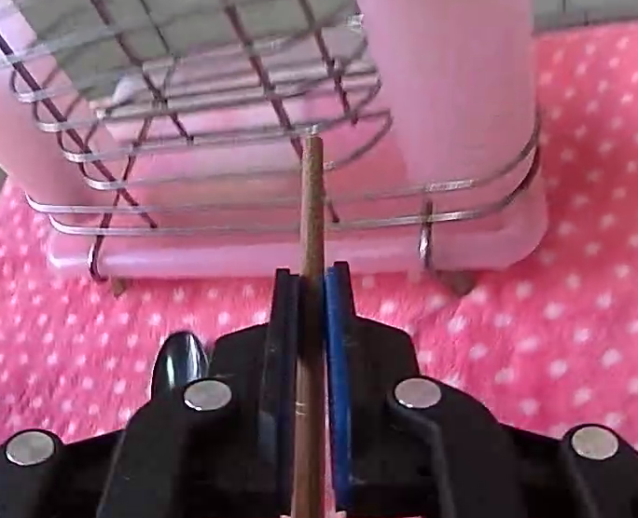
Query: Tell me the distance from the viewpoint to the surface at x=625, y=252.
a) 17.5 inches
b) 9.2 inches
Result: b) 9.2 inches
Query: What's the distance from my viewpoint to the surface at x=609, y=506?
a) 0.6 inches
b) 2.4 inches
c) 0.3 inches
d) 1.2 inches
Result: b) 2.4 inches
Query: Need depth of the surface at x=216, y=169 from the camera.
a) 20.7 inches
b) 6.3 inches
c) 11.4 inches
d) 37.4 inches
Result: c) 11.4 inches
Query: Please tell me the depth of the surface at x=145, y=253 as seen from the camera.
a) 5.4 inches
b) 22.7 inches
c) 11.1 inches
Result: c) 11.1 inches
Query: Depth to the surface at x=587, y=310, please.
a) 19.2 inches
b) 41.0 inches
c) 9.0 inches
d) 4.2 inches
Result: c) 9.0 inches
Query: Tell me how far into the scene the surface at x=351, y=410 sits, measured from the camera.
a) 0.6 inches
b) 1.0 inches
c) 1.9 inches
d) 3.4 inches
Result: d) 3.4 inches
